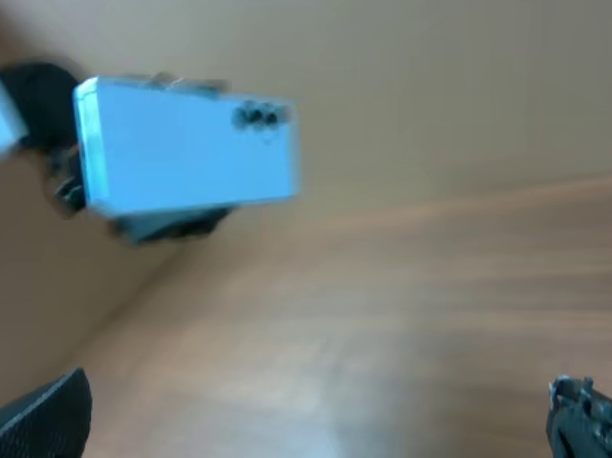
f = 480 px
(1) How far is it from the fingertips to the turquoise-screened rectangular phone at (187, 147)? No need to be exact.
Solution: 8 inches
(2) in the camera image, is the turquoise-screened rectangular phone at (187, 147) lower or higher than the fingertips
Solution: higher
